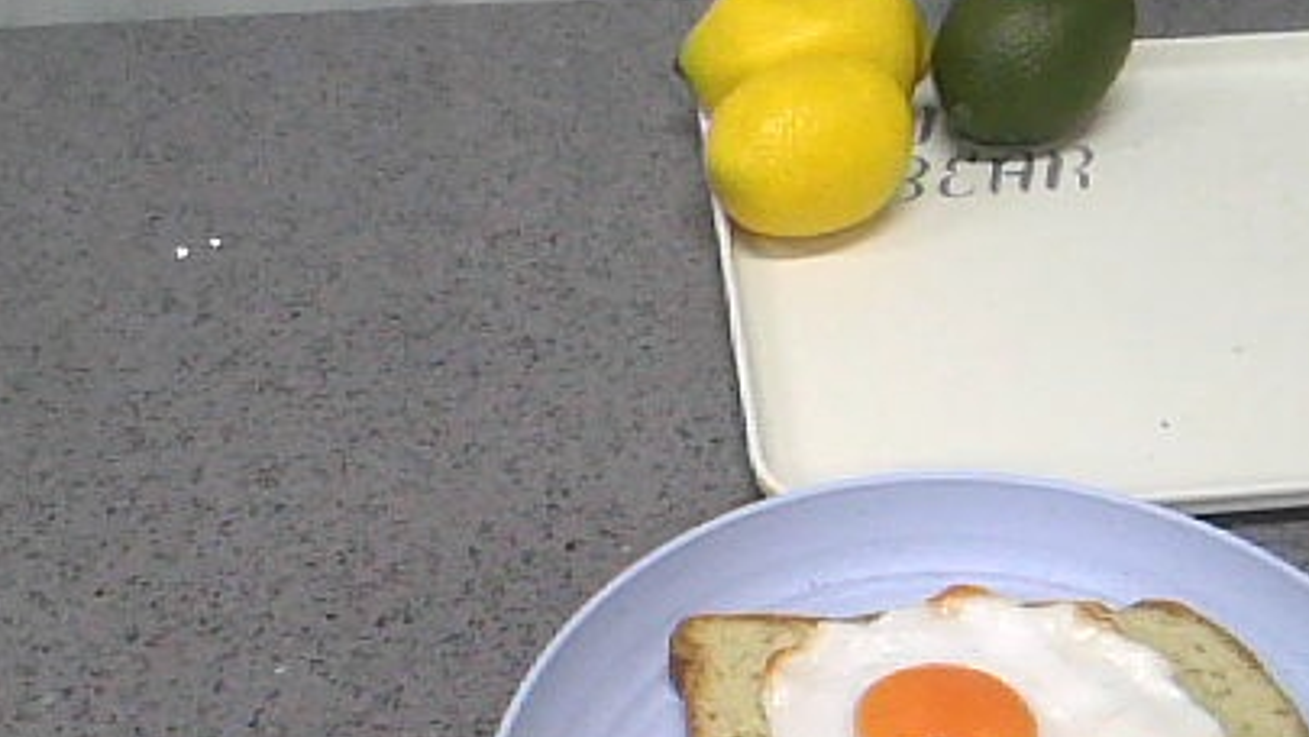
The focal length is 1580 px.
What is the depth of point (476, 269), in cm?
54.5
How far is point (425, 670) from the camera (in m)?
0.417
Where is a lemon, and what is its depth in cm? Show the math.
Pixel: (793, 11)
Endpoints: (684, 39), (923, 19)
Span in the image = sqrt((923 - 684)^2 + (39 - 19)^2) = 240 px
Physical span: about 8.5 cm
Distance = focal length * physical span / span in the image = 1580 * 8.5 / 240 = 56.0 cm
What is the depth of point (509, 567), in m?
0.443
